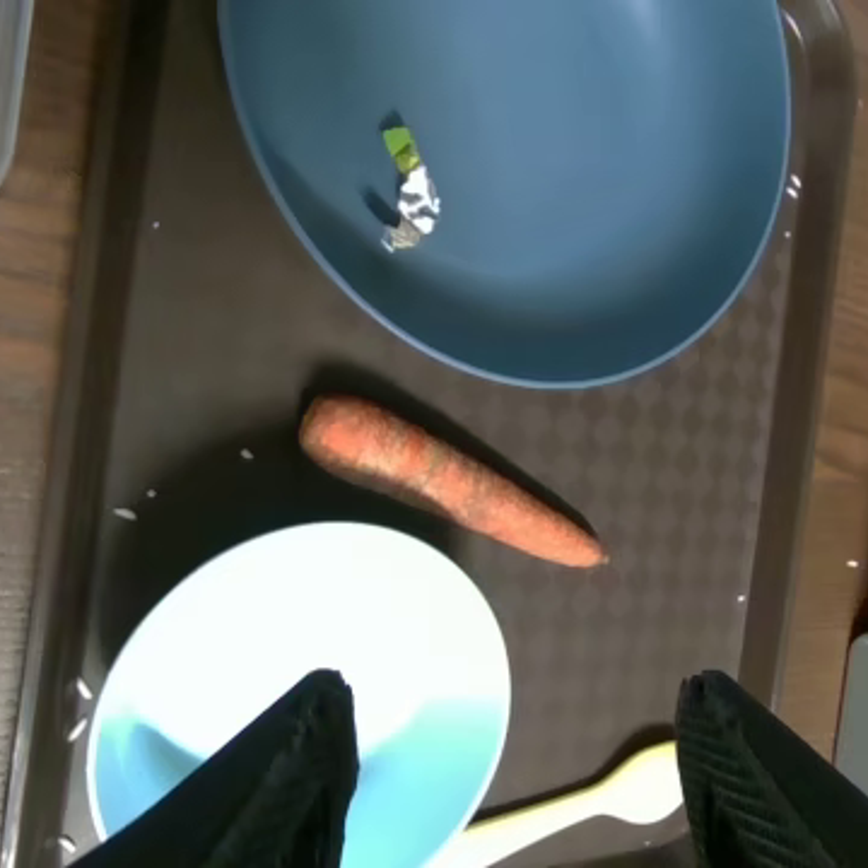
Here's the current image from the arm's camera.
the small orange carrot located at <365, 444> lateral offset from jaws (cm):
left 5
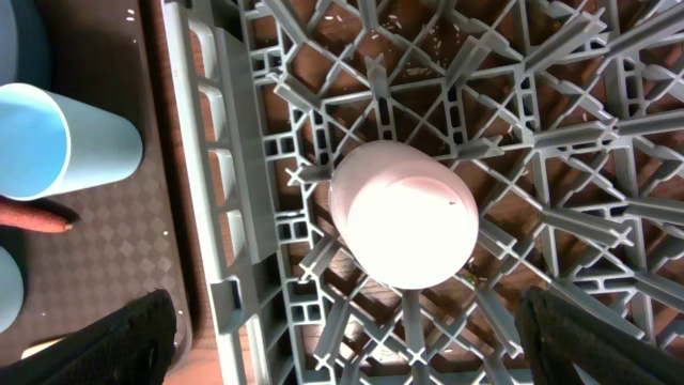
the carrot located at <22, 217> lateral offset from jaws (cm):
left 28
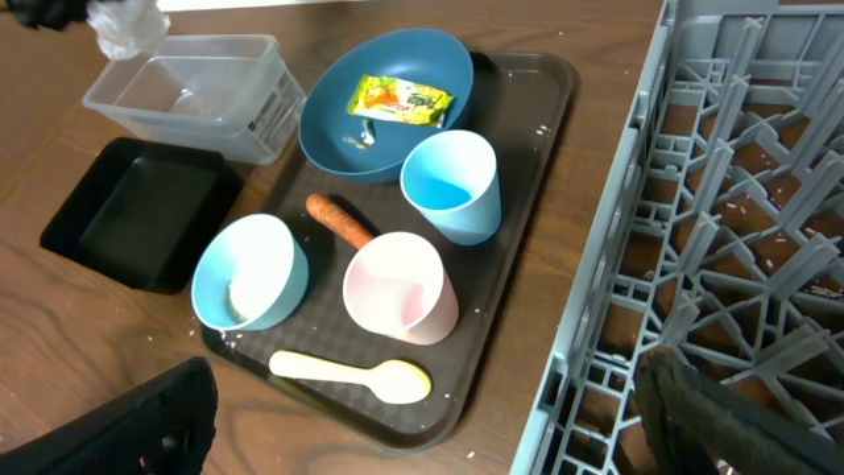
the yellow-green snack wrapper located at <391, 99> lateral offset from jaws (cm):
left 3
